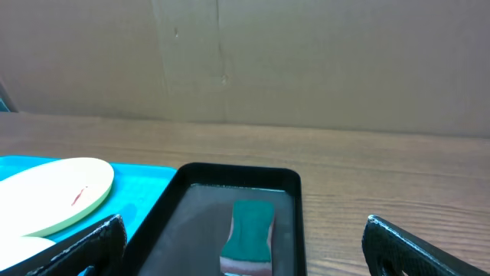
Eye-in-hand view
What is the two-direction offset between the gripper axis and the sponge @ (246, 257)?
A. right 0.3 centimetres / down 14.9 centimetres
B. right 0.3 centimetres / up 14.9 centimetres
A. right 0.3 centimetres / down 14.9 centimetres

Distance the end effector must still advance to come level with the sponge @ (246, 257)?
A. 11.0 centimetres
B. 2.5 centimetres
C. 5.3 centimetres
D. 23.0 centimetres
A. 11.0 centimetres

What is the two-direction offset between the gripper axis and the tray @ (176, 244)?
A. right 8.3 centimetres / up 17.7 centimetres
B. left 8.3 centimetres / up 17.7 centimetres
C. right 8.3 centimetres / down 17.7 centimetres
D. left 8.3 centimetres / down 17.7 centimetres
D. left 8.3 centimetres / down 17.7 centimetres

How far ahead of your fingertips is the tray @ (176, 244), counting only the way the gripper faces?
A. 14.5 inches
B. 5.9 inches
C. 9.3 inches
B. 5.9 inches

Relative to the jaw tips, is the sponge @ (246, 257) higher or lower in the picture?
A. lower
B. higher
A. lower

